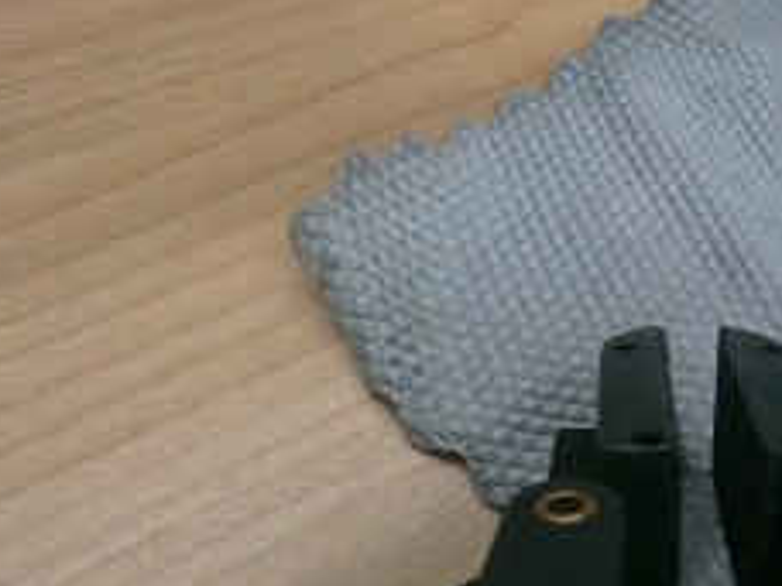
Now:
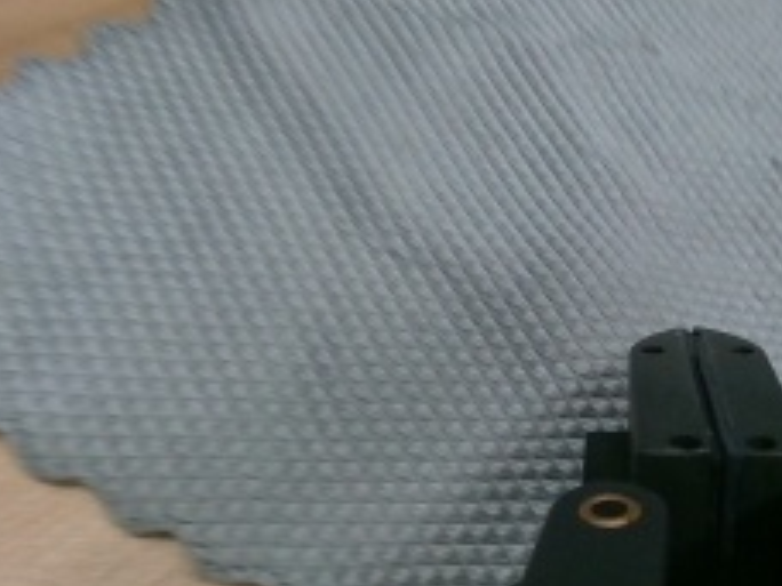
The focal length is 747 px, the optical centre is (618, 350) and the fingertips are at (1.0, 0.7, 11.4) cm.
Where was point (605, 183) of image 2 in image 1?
out of view
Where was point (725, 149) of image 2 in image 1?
out of view
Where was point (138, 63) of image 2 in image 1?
[542, 129]
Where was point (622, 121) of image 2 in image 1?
out of view
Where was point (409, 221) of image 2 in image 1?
out of view
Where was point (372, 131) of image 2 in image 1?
[745, 207]
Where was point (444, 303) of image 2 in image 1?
out of view
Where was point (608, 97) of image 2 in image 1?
out of view
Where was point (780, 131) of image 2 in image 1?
out of view
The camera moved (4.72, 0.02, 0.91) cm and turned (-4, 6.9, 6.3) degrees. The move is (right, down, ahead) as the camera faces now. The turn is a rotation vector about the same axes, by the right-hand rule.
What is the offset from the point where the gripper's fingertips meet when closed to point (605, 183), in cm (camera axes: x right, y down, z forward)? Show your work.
Same point in image 1: out of view, so can't triangulate
Depth by eye ≈ 13.7 cm
Right of the camera = (x - centre x) * depth / focal length = (605 - 618) * 13.7 / 747 = -0.2 cm
Down from the camera = (y - centre y) * depth / focal length = (183 - 350) * 13.7 / 747 = -3.1 cm
Offset = (right, down, depth) - fingertips = (-0.2, -3.1, 13.7) - (1.0, 0.7, 11.4) = (-1.2, -3.8, 2.3) cm
Between the fingers? no
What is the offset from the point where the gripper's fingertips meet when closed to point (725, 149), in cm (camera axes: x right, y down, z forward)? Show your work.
Same point in image 1: out of view, so can't triangulate
Depth by eye ≈ 14.7 cm
Right of the camera = (x - centre x) * depth / focal length = (725 - 618) * 14.7 / 747 = 2.1 cm
Down from the camera = (y - centre y) * depth / focal length = (149 - 350) * 14.7 / 747 = -4.0 cm
Offset = (right, down, depth) - fingertips = (2.1, -4.0, 14.7) - (1.0, 0.7, 11.4) = (1.1, -4.7, 3.3) cm
Between the fingers? no
